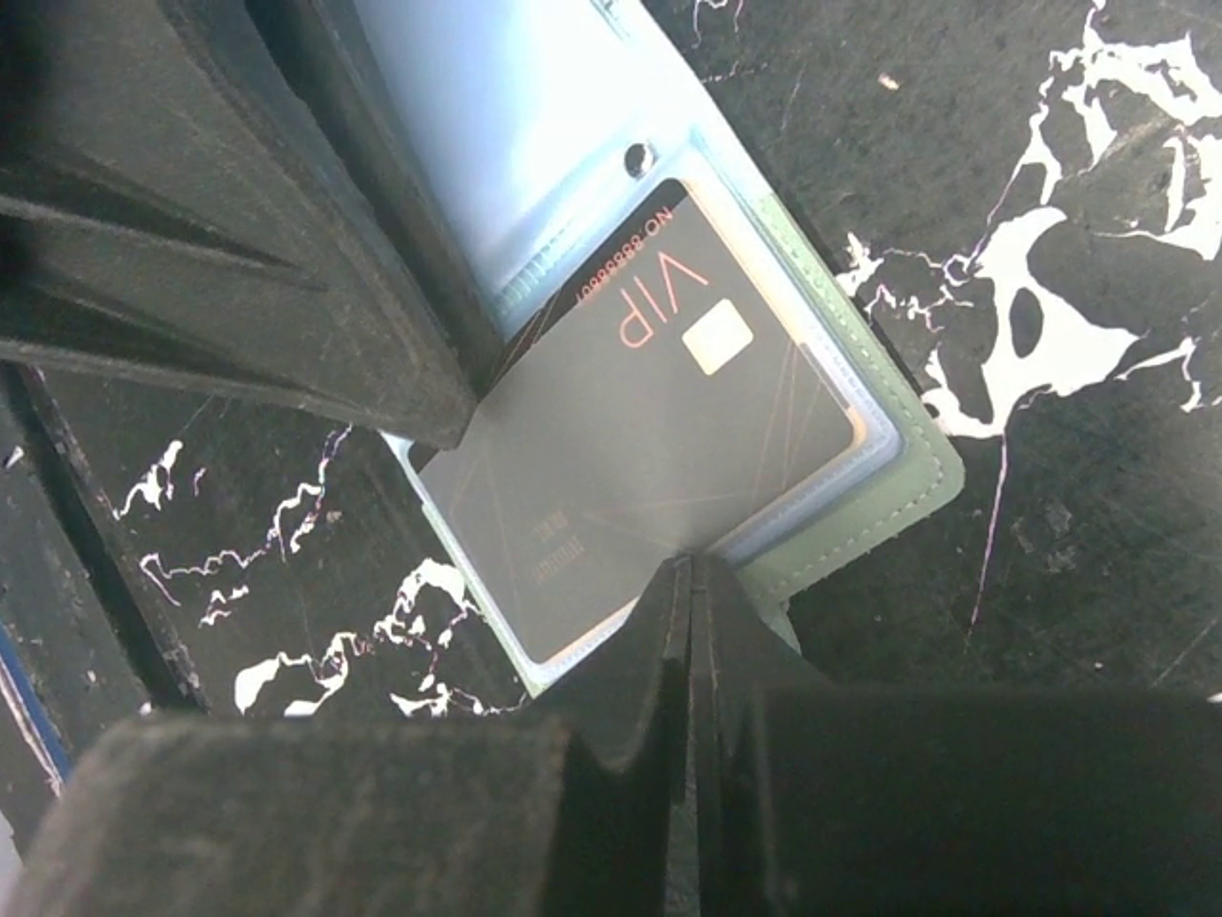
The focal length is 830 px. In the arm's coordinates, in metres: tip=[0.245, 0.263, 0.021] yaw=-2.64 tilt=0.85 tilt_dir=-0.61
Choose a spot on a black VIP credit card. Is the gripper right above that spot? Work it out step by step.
Black VIP credit card: at (659, 419)
Spot straight below the gripper: (714, 562)
Offset right in the picture ≈ -0.007 m
Offset up in the picture ≈ 0.028 m
Picture right, in the arm's axes = (cos(yaw), sin(yaw)) = (cos(-2.64), sin(-2.64)) = (-0.877, -0.481)
Picture up, in the arm's axes = (-sin(yaw), cos(yaw)) = (0.481, -0.877)
Move = offset right · picture right + offset up · picture up = -0.007 · (-0.877, -0.481) + 0.028 · (0.481, -0.877) = (0.020, -0.021) m
New position = tip + move = (0.245, 0.263) + (0.020, -0.021) = (0.265, 0.242) m
Distance to move = √(0.020² + (-0.021)²) = 0.029 m
Lined up (within 0.02 m)? 0.029 ≥ 0.02, so no
